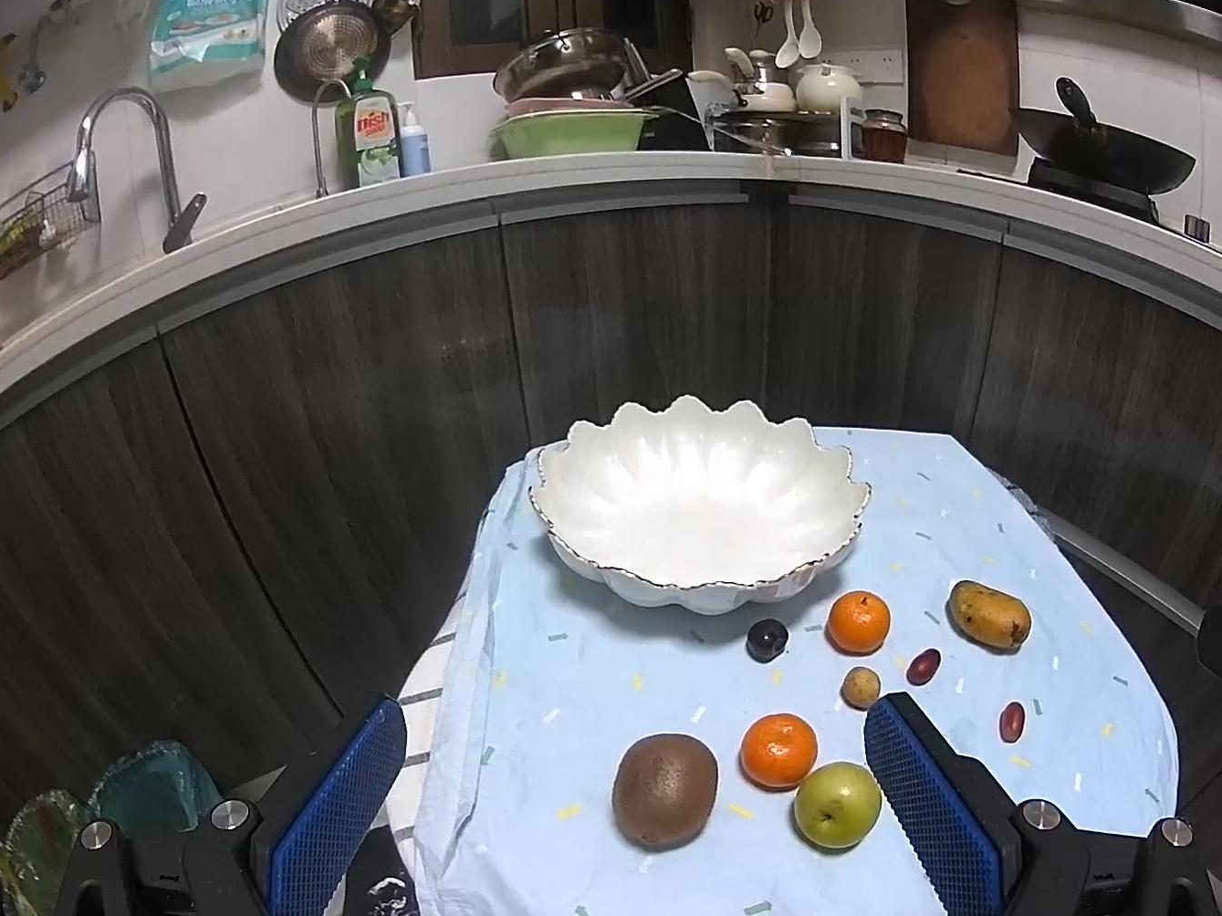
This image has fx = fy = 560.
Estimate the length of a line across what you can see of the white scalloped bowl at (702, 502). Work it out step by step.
True size ≈ 28.3 cm
Edge pixels: (532, 491), (867, 491)
Apparent size = 867 − 532 = 335 px
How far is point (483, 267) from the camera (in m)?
0.57
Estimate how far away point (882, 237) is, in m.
0.62
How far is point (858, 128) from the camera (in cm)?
89.1
